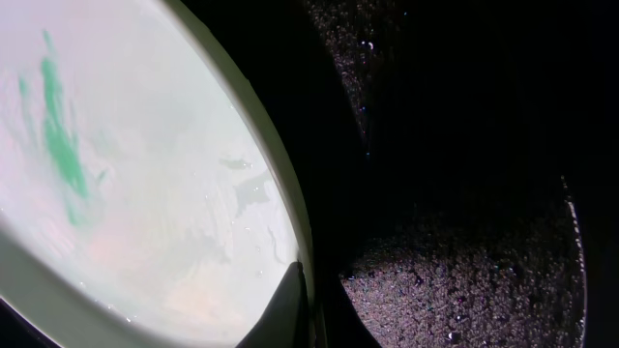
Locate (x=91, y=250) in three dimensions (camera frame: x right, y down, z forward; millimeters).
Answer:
(-109, 40, 157)

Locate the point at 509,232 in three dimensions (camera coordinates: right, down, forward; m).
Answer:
(0.049, 0.014, 0.075)

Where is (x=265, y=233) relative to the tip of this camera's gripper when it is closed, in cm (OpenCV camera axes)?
(-1.4, -1.5, 1.0)

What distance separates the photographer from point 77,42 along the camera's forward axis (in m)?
0.104

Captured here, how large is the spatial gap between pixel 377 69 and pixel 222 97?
0.147 ft

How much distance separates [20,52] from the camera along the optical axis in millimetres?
117

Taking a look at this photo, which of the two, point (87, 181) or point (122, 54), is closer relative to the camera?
point (122, 54)

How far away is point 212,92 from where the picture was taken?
3.57 inches

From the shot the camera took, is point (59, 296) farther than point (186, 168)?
Yes

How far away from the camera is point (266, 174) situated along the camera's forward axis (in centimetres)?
9.4

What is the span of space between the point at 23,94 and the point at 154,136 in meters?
0.068

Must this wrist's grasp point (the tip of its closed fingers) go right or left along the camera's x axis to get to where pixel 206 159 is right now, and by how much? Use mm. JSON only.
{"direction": "left", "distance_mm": 32}

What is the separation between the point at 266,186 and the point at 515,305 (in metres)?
0.076

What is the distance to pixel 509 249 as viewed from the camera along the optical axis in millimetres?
77

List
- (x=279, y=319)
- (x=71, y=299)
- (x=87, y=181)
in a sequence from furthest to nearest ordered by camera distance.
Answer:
(x=71, y=299) → (x=87, y=181) → (x=279, y=319)

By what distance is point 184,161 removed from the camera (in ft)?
0.350

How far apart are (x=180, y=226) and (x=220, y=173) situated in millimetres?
35

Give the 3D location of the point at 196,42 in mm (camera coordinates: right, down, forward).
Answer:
(-30, -36, 86)

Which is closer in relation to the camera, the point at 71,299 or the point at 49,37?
the point at 49,37

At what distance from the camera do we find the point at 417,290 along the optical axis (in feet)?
0.305

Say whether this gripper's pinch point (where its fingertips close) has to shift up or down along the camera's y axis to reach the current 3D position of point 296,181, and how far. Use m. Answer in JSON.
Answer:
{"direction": "up", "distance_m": 0.032}

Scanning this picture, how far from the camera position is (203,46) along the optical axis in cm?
8.6

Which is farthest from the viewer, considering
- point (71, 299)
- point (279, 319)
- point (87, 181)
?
point (71, 299)

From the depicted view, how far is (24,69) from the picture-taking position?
0.120 metres

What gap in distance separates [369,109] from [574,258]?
5.9 centimetres

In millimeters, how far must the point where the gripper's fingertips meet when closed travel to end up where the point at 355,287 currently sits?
17
